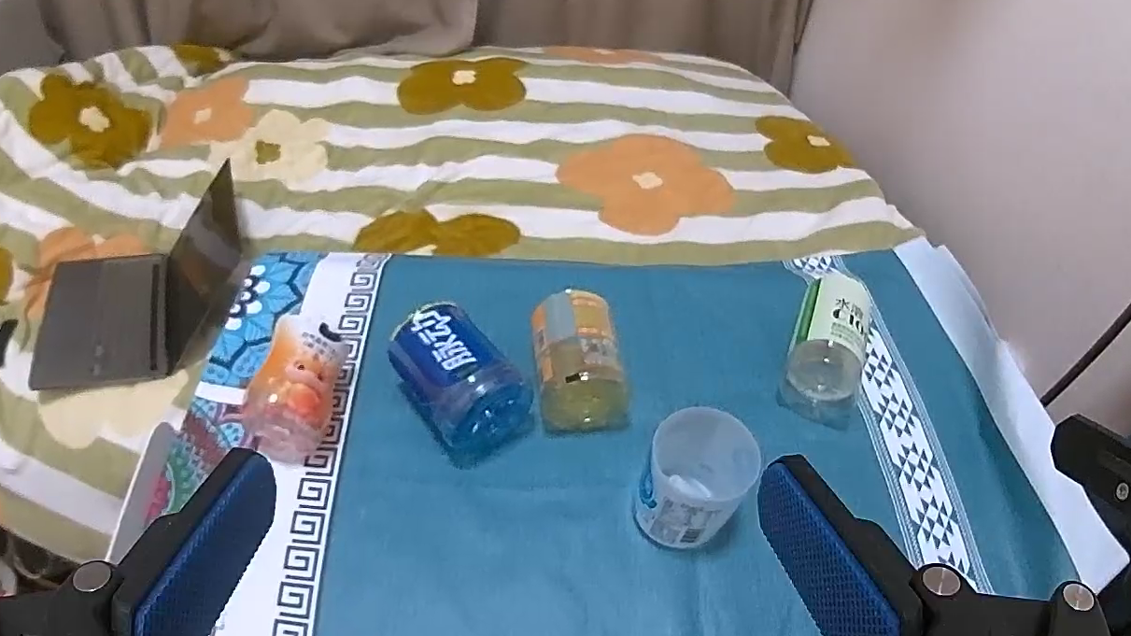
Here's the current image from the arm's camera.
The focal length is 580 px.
In terms of distance to the camera, which is greater: the pink-orange bottle located at (296,386) or the translucent white cup? Answer in a sentence. I think the pink-orange bottle.
In terms of distance to the camera, which is greater: the flowered bed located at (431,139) or the blue bottle located at (463,377)? Answer in a sentence. I think the flowered bed.
In terms of distance to the camera, which is greater: the yellow bottle located at (581,363) or the laptop? Answer in a sentence. I think the laptop.
Estimate the blue bottle located at (463,377)'s real width, not how big it looks in the image. Tell me briefly. 68 millimeters, roughly.
Grasp planning: width of the yellow bottle located at (581,363)? Answer in a sentence. I'd say 55 millimeters.
